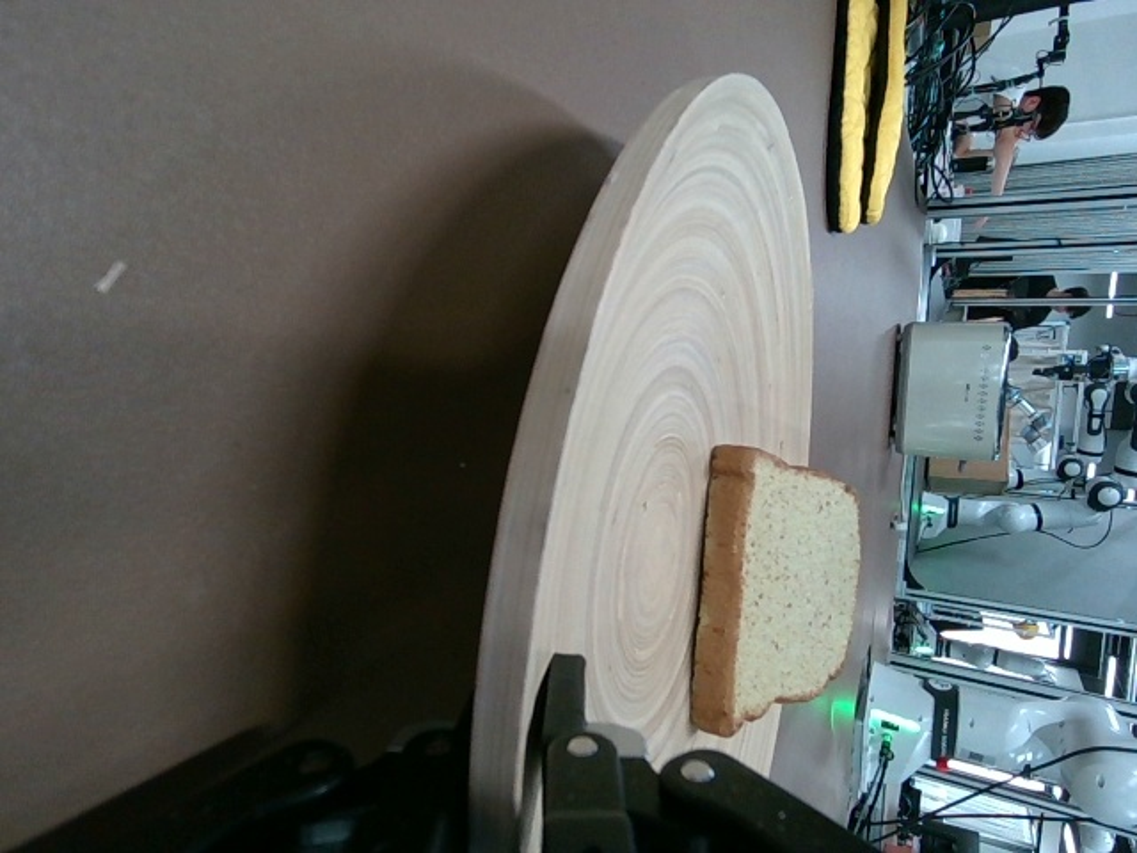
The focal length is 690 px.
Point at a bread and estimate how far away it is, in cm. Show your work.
Pixel: (782, 597)
Edge pixels: (765, 712), (789, 466)
Span in the image = sqrt((789 - 765)^2 + (712 - 466)^2) = 247 px
Actual span ≈ 10.4 cm
Distance = focal length * actual span / span in the image = 690 * 10.4 / 247 = 29.1 cm
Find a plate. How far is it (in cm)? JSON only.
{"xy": [675, 354], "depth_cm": 23.1}
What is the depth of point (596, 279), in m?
0.120
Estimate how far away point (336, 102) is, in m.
0.130
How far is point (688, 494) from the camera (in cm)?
26.5
